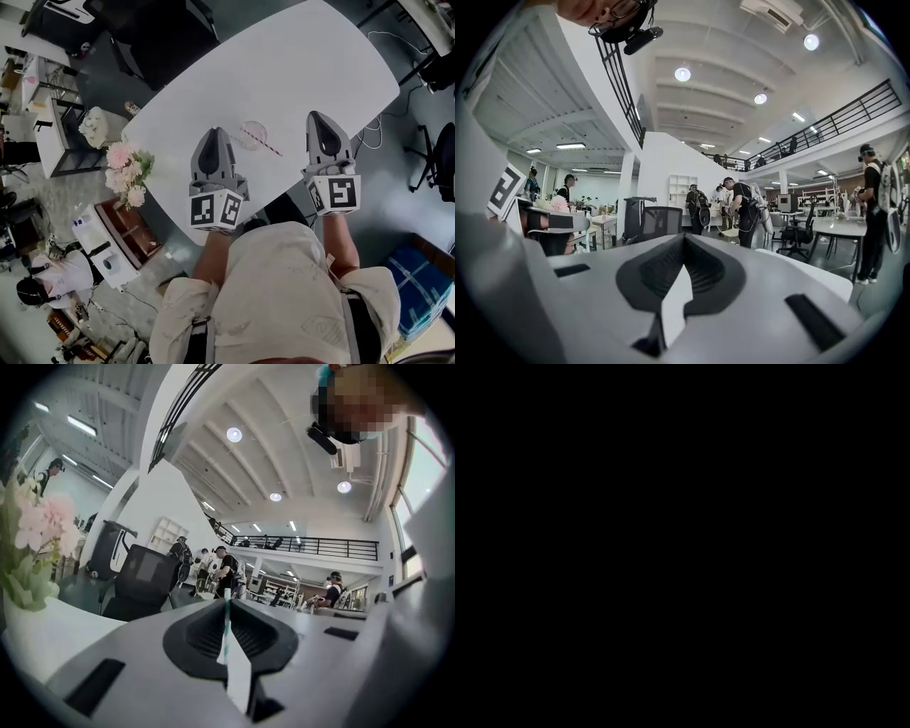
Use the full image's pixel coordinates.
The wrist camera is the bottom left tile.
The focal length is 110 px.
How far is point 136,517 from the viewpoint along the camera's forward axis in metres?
2.643

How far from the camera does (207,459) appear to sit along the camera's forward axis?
5179 mm

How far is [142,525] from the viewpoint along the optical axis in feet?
9.108

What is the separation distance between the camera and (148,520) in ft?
9.442

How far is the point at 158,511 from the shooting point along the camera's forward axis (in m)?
3.053

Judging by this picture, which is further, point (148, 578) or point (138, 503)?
point (138, 503)

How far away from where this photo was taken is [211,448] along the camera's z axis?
4.675 meters

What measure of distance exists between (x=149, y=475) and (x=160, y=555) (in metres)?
3.477

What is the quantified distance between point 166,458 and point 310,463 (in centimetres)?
703.4

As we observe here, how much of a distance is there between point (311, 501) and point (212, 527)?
6277 millimetres

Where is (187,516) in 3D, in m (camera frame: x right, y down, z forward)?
(-1.470, -1.087, 3.776)

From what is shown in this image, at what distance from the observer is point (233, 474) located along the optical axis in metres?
5.992

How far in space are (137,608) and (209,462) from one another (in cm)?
719.2

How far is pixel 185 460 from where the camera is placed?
5574 millimetres

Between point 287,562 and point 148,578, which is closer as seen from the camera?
point 148,578

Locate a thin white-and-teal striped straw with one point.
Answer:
(226, 623)

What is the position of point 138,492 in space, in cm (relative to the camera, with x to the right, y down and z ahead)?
(-275.7, -166.5, 257.6)
